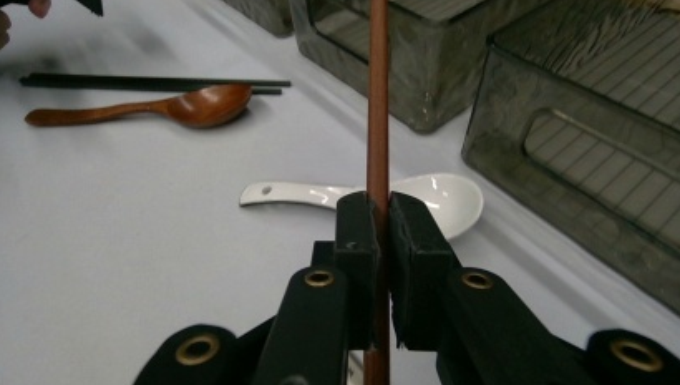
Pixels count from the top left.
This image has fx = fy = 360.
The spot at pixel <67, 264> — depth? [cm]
~20.2 centimetres.
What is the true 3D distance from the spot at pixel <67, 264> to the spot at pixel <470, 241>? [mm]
~223 millimetres.
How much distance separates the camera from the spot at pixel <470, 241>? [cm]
~18.7 centimetres.
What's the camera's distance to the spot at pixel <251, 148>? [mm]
~244 millimetres.
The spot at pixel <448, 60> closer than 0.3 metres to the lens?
Yes.
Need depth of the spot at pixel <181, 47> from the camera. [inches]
~13.1 inches.
